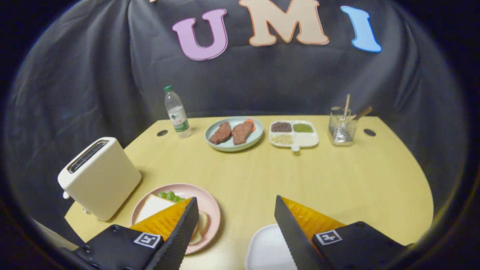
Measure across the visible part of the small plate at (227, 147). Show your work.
Real span ~ 20.7 cm
Edges: (205, 134), (262, 134)
Span in the image = 262 - 205 = 57 px
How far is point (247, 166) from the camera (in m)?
0.419
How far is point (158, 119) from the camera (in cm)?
86.2
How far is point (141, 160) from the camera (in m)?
0.487
